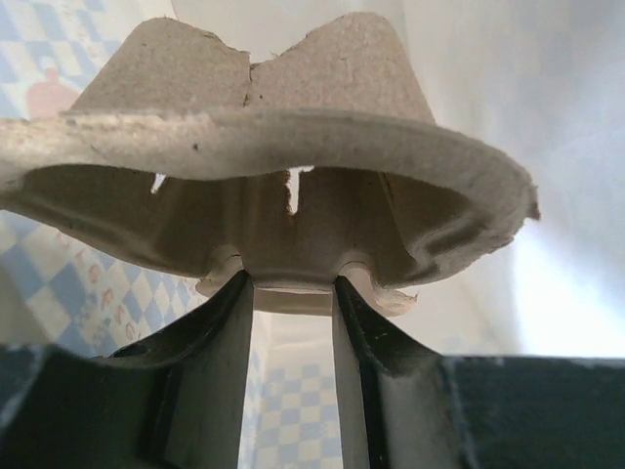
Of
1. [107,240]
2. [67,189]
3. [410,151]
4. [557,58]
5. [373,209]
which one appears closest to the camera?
[410,151]

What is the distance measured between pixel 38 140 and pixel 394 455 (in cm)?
7.5

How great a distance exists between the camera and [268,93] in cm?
7.3

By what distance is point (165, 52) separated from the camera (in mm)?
80

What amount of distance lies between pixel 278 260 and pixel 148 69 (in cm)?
7.8

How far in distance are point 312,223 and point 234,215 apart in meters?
0.027

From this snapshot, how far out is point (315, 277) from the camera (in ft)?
0.461

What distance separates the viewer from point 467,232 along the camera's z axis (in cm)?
9.1

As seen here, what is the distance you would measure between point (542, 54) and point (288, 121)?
22.9 cm

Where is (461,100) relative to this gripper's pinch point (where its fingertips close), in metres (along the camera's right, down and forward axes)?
(0.108, -0.111, 0.110)

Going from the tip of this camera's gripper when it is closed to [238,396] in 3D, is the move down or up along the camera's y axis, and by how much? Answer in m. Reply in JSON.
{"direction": "down", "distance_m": 0.029}

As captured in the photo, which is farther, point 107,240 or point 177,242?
point 177,242

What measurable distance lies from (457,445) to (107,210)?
0.316 feet

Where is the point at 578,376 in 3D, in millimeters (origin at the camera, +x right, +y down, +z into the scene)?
(23, 12, 33)

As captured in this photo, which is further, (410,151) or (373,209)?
(373,209)

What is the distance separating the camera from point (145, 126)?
58mm

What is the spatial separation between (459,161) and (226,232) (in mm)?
92

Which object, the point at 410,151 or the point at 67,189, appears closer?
the point at 410,151

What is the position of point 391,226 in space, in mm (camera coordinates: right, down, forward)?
(26, -4, 126)

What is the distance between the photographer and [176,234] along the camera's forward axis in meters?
0.130

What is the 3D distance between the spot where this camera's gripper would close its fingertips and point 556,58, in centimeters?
19.7

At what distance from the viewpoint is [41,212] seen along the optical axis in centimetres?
8.4

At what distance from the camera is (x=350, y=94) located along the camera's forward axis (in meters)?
0.069

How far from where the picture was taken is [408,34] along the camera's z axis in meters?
0.259

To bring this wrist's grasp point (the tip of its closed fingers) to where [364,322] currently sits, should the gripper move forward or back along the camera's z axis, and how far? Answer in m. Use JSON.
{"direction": "back", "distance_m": 0.055}

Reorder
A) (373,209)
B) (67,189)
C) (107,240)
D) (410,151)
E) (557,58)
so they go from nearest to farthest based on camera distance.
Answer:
1. (410,151)
2. (67,189)
3. (107,240)
4. (373,209)
5. (557,58)

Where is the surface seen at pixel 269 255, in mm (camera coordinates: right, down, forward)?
(-15, 7, 138)
